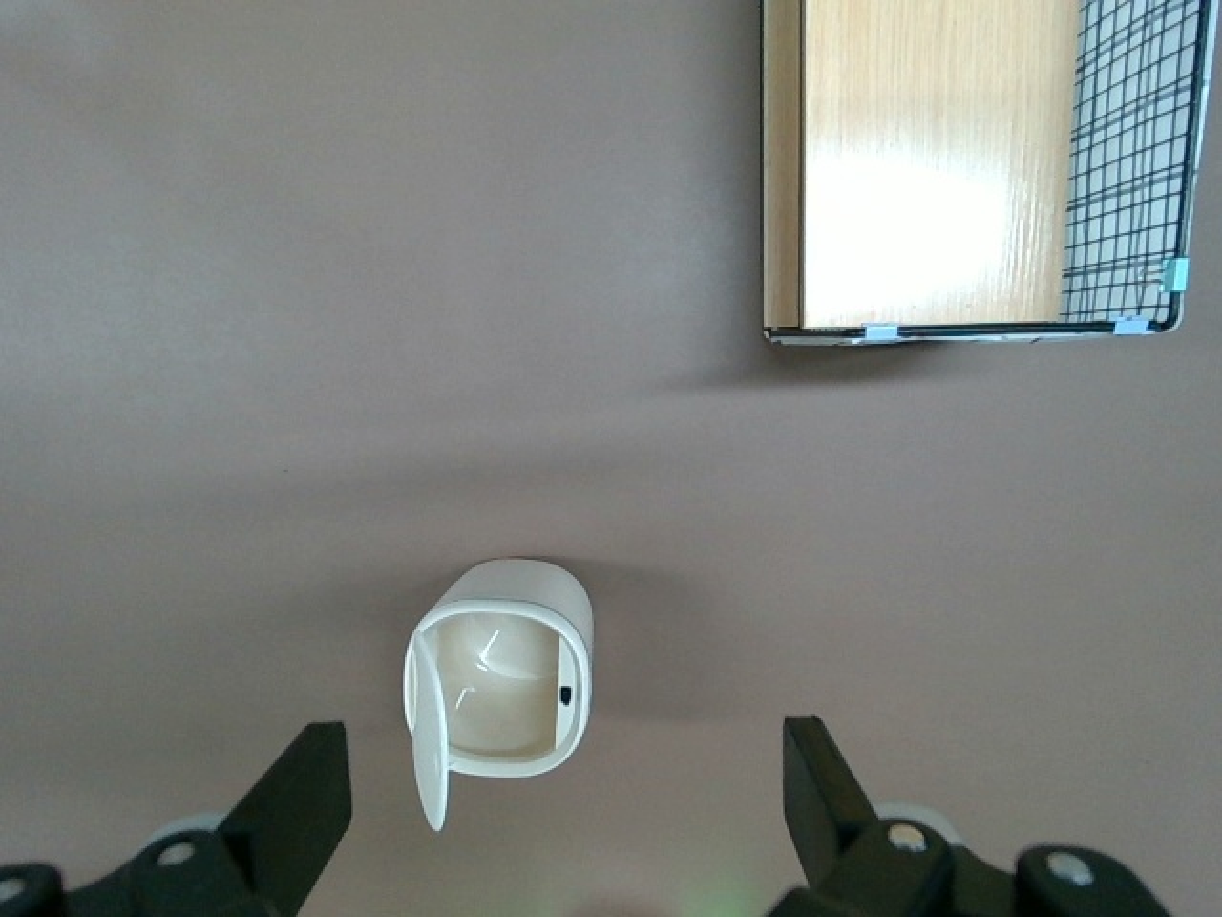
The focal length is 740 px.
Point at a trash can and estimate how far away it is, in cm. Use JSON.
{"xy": [499, 692], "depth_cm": 55.8}
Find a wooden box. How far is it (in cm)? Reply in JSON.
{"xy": [936, 161], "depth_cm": 42.8}
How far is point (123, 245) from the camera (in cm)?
60.2
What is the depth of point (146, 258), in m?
0.604
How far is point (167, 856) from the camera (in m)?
0.101
